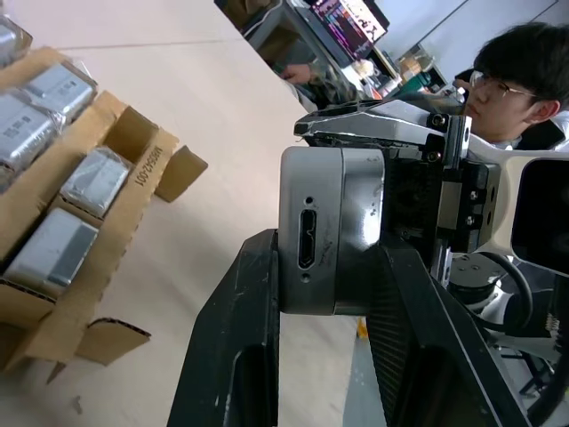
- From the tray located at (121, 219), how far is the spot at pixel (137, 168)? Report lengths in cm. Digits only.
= 4.4
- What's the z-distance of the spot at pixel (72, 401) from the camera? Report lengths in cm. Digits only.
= 16.6
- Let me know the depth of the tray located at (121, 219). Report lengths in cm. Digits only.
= 19.2
